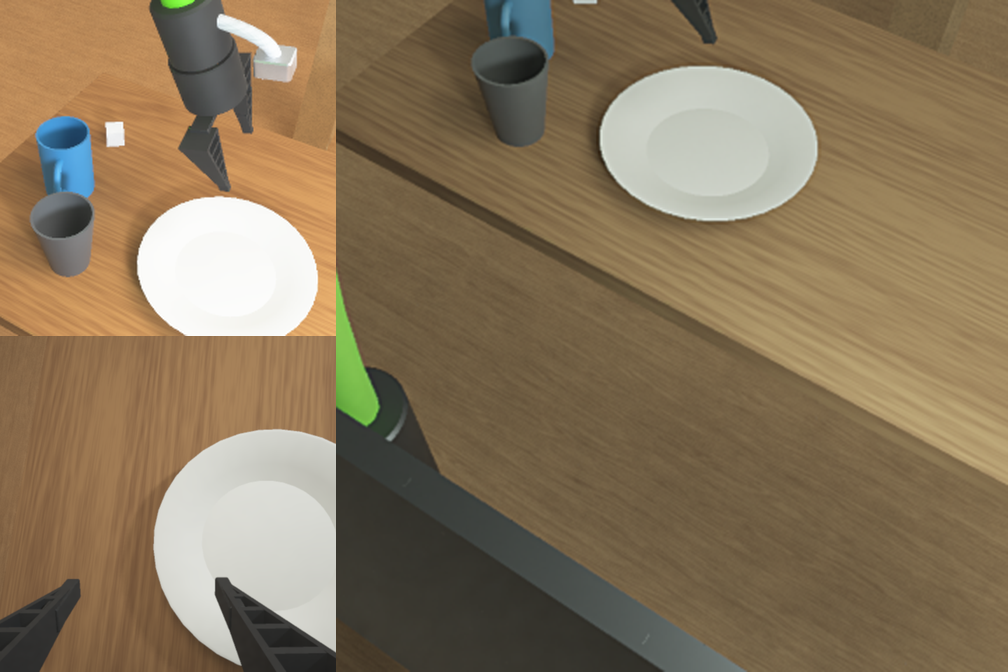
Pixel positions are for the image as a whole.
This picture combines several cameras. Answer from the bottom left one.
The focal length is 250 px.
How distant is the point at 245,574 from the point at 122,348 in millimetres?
318

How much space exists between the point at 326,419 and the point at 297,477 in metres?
0.074

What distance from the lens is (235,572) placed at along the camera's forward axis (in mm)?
260

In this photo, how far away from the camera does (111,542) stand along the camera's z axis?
0.292m

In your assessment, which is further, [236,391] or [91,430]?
[91,430]

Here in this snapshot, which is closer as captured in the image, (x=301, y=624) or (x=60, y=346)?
(x=301, y=624)

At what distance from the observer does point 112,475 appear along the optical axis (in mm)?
304

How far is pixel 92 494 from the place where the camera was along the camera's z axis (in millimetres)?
305

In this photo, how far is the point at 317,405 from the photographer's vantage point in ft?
0.898

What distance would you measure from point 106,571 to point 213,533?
0.130m

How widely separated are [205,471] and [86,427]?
167 mm

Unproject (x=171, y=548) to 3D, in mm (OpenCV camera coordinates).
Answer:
(3, 46, 263)

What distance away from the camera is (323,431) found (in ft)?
0.882

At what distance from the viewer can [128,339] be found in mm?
328

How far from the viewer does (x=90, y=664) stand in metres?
0.276

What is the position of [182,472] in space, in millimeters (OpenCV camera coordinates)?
(15, -34, 266)
